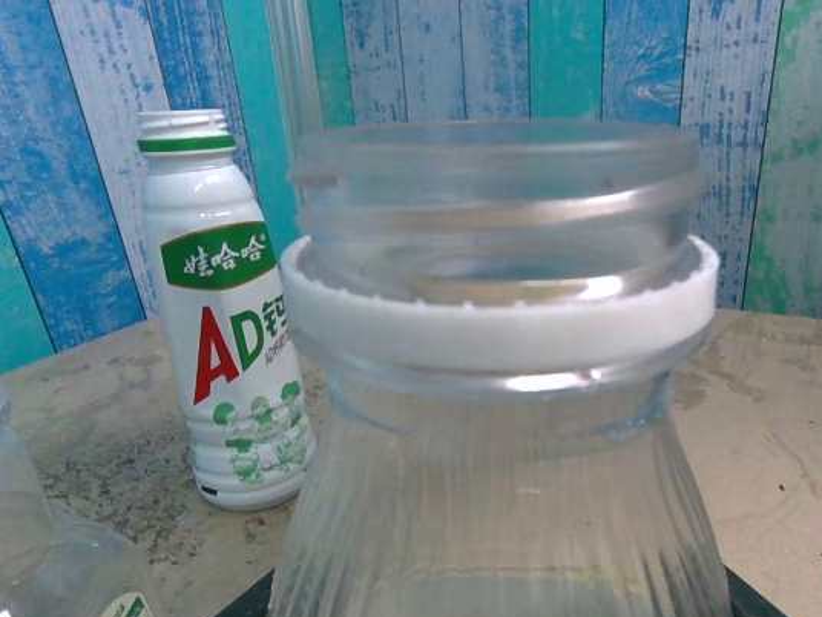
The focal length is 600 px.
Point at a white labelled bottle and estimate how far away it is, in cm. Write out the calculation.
Position in the image: (232, 353)
Opposite edges: (182, 111), (264, 506)
Span in the image = √((264 - 182)² + (506 - 111)²) = 403 px
True span ≈ 19.6 cm
Depth = focal length × true span / span in the image = 600 × 19.6 / 403 = 29.2 cm
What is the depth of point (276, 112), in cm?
75.5
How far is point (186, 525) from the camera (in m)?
0.314
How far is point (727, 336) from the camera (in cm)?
53.0
